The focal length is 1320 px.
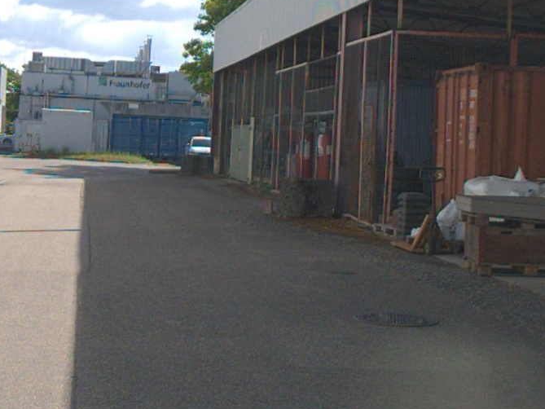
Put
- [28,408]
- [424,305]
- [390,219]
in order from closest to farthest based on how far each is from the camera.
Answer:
[28,408] → [424,305] → [390,219]

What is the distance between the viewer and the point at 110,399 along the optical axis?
7.62 meters

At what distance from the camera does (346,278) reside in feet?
48.2

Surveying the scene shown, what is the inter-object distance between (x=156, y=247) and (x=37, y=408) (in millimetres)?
10809

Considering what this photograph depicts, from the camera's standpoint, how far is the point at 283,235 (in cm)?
2079

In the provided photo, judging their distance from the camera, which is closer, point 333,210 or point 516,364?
point 516,364

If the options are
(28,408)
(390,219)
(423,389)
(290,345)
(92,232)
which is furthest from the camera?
(390,219)

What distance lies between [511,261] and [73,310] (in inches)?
255

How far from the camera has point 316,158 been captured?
30.4m

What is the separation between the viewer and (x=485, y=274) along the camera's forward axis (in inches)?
615

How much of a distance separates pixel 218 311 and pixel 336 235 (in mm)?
9427

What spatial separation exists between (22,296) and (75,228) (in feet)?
30.2

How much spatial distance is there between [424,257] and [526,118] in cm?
361

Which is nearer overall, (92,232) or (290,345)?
(290,345)

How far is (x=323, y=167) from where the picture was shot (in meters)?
31.9

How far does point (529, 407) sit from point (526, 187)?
11.3 meters

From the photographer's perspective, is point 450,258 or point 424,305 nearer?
point 424,305

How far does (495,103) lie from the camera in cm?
1990

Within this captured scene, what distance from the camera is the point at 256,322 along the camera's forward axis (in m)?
10.9

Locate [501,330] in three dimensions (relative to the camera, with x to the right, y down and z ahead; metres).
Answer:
(1.83, 0.97, 11.07)

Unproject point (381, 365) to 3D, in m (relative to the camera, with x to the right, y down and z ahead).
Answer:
(0.72, 1.03, 9.14)

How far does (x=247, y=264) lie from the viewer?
16.0m

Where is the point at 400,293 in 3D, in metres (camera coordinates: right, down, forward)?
(1.25, 0.84, 13.40)
